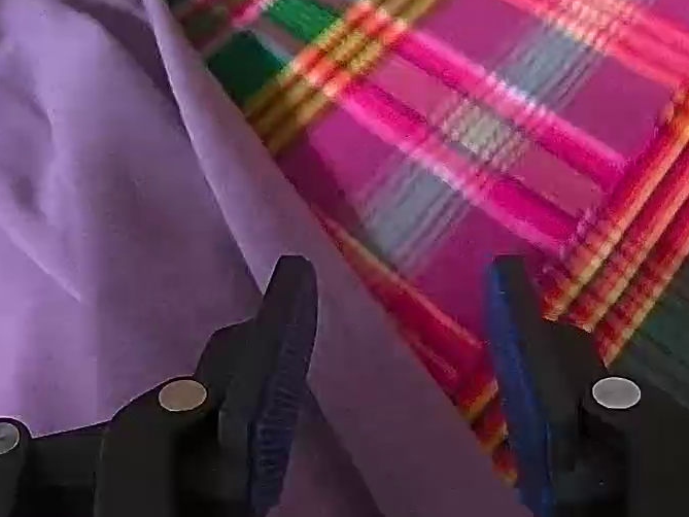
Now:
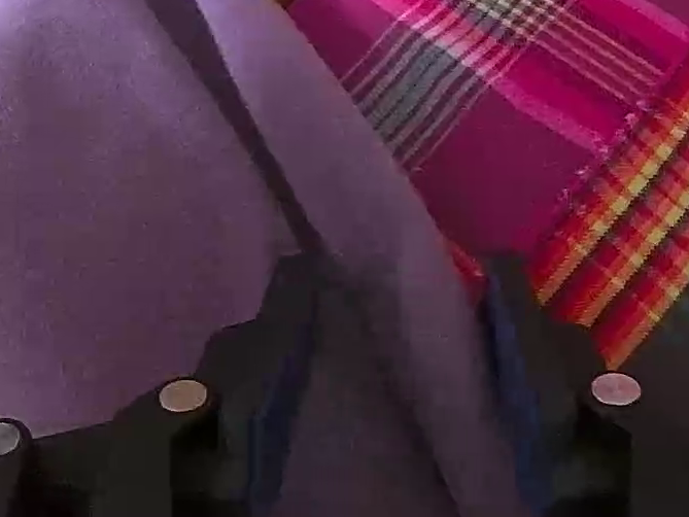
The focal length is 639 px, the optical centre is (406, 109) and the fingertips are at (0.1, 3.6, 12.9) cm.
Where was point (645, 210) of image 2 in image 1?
[592, 293]
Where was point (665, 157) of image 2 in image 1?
[606, 254]
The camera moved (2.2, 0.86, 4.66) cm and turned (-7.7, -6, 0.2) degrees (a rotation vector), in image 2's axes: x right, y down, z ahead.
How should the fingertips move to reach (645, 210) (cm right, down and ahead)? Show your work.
In image 1: (592, 293)
Lens distortion: too large to triangulate
Estimated depth ≈ 12.6 cm
Right of the camera ≈ 5.0 cm
Down from the camera ≈ 2.1 cm
From the fingertips = (right, down, depth) − fingertips = (5.0, 2.1, 12.6) − (0.1, 3.6, 12.9) = (4.9, -1.5, -0.3) cm
Between the fingers? maybe
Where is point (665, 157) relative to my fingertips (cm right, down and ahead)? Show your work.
In image 1: (606, 254)
Lens distortion: large, but it mostly cancels out here
Without the rotation = (606, 254) rotated by (7.7, 6, -0.2) degrees = (677, 169)
Disparity in x = 677 − 665 = 12 px
Pixels from centre = 677 − 406 = 271 px
Depth = (focal length × move right − pixels from centre × move ahead) / disparity = (639 × 2.2 − 271 × 4.66) / 12 = (1405.8 − 1262.86) / 12 = 142.94 / 12 = 11.9 cm
Right of the camera ≈ 5.1 cm
Down from the camera ≈ 1.0 cm
From the fingertips = (right, down, depth) − fingertips = (5.1, 1.0, 11.9) − (0.1, 3.6, 12.9) = (5.0, -2.6, -1.0) cm
Between the fingers? no
